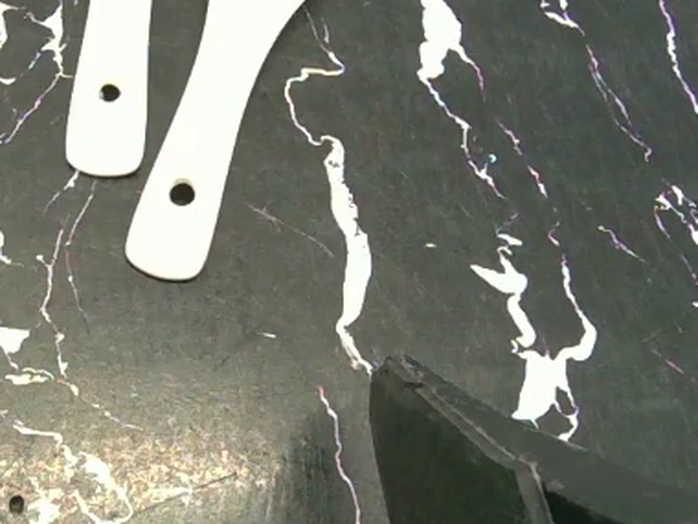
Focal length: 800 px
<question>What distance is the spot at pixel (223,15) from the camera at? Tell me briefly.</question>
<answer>Looks like 19.4 cm.</answer>
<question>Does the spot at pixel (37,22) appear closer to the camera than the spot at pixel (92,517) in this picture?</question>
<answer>No</answer>
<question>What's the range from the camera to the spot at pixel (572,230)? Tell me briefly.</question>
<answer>Roughly 21.3 cm from the viewpoint.</answer>
